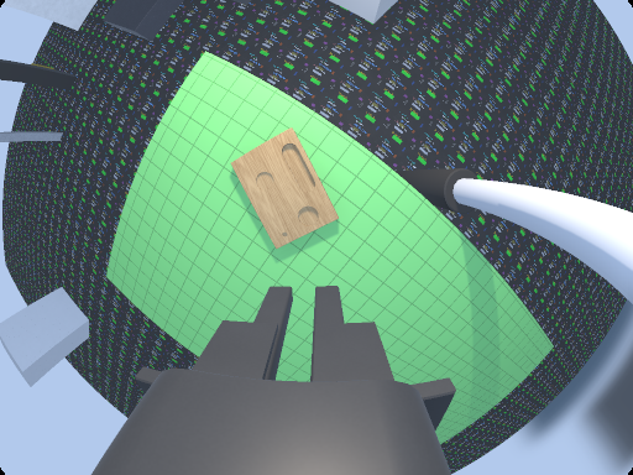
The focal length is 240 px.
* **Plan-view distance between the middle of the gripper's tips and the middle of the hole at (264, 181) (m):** 0.119
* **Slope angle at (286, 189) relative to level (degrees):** 0
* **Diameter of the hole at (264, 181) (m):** 0.033
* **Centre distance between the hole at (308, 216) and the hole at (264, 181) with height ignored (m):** 0.102
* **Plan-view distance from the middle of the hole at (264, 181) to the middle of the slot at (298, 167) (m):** 0.066
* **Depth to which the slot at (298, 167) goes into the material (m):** 0.008
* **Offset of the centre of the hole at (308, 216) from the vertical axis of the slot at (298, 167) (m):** 0.089
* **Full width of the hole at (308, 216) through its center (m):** 0.037
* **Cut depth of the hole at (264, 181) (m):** 0.004
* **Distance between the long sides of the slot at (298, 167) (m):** 0.029
